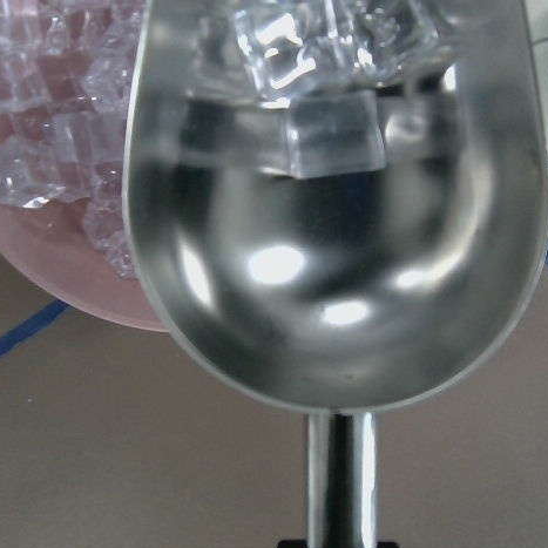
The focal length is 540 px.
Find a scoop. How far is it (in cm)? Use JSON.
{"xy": [342, 296], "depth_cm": 13.5}
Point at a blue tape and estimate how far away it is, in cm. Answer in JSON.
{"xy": [52, 311], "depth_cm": 31.1}
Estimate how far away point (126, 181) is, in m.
0.128
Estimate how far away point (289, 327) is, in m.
0.132
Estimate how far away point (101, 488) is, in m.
0.320
